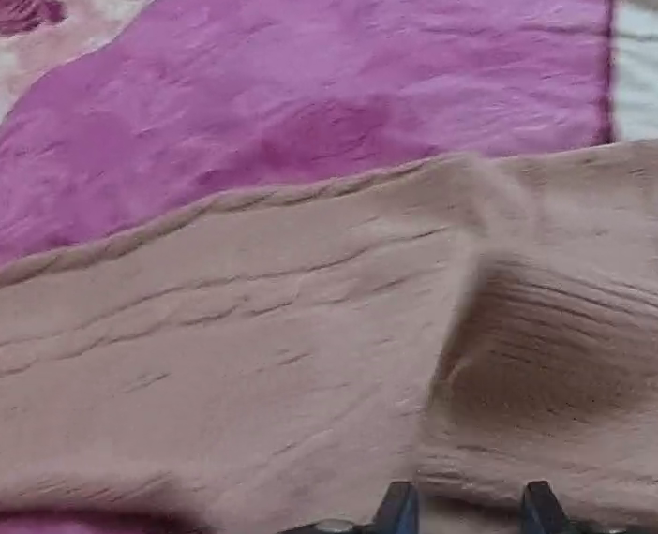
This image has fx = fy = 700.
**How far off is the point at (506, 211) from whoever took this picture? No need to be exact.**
approximately 275 mm

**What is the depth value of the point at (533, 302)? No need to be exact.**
approximately 167 mm

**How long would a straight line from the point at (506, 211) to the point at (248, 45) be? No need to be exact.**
approximately 285 mm

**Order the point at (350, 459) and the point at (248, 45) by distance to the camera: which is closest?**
the point at (350, 459)

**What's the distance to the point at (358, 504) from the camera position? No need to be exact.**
approximately 176 mm

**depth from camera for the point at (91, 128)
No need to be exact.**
approximately 418 mm

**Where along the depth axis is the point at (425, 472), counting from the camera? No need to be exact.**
approximately 177 mm

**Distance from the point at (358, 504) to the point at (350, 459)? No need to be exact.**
approximately 16 mm

